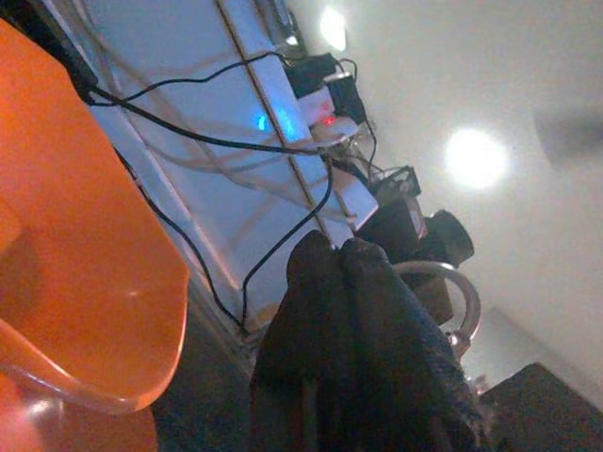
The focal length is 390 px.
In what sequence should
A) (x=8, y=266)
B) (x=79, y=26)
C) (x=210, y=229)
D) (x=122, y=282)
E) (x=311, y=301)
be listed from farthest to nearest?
(x=210, y=229) → (x=79, y=26) → (x=122, y=282) → (x=8, y=266) → (x=311, y=301)

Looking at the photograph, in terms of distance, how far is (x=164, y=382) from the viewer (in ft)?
0.529

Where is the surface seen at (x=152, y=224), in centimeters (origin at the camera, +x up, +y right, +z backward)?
(0.5, -10.4, -25.6)

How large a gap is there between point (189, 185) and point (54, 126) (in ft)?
0.974

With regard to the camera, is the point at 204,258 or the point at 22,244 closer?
the point at 22,244

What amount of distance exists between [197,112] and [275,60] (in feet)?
0.379

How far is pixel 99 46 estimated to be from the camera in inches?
16.17

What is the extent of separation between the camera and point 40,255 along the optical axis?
8.41 inches

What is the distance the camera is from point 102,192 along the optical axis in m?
0.237

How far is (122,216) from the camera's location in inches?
9.57

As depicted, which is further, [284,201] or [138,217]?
[284,201]

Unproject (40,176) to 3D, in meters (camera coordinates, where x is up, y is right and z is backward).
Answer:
(0.032, -0.152, -0.215)

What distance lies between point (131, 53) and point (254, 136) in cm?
17.0

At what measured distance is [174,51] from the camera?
431mm

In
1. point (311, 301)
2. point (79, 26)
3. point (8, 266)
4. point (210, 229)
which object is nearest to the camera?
point (311, 301)

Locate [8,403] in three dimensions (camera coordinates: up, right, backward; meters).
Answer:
(-0.074, -0.128, -0.163)

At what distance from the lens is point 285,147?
51.0cm

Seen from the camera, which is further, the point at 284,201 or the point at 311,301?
the point at 284,201

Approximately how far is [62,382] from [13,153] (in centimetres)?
15.8

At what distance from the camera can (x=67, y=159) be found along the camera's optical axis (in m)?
0.223

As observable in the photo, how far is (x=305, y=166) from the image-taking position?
0.529 m

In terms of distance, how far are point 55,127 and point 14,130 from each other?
2.0 centimetres

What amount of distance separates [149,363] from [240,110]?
37.2 cm
